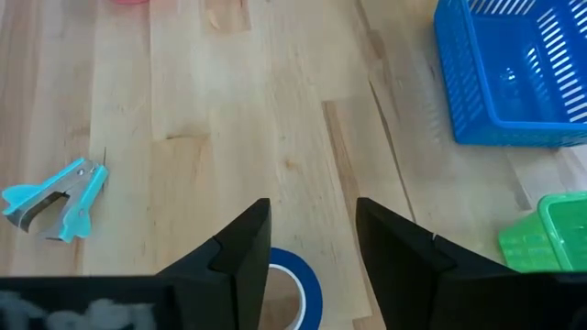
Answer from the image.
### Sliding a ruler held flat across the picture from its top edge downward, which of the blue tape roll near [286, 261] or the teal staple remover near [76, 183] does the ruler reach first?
the teal staple remover

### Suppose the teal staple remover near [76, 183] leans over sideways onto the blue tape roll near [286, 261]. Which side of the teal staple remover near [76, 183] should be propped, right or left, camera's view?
right

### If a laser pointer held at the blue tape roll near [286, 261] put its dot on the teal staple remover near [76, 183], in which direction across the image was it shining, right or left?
left

